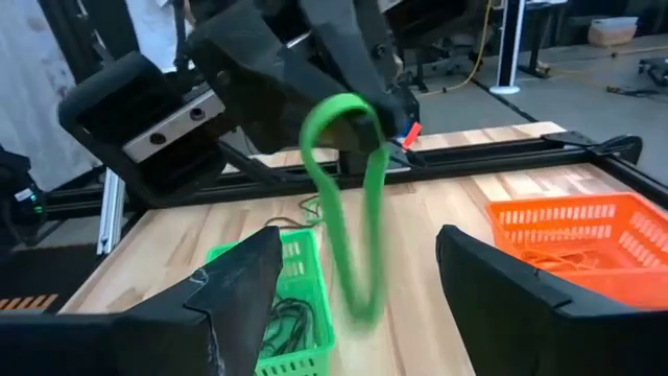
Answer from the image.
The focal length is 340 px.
> By how much should the gripper move forward to bring its tips level with the green basket seen at <300, 285>? Report lengths in millimeters.
213
> Question for the scene: gripper goes 90 millimetres ahead in its facing direction — is the orange basket seen at <592, 238> still beyond it? Yes or no?
Yes
> Does reaching the orange basket seen at <592, 238> mean moving the hand left or right?
right
> What planar move lines the claw up with the green basket seen at <300, 285>, no forward motion? Report lengths in millimeters.
left 46, down 177
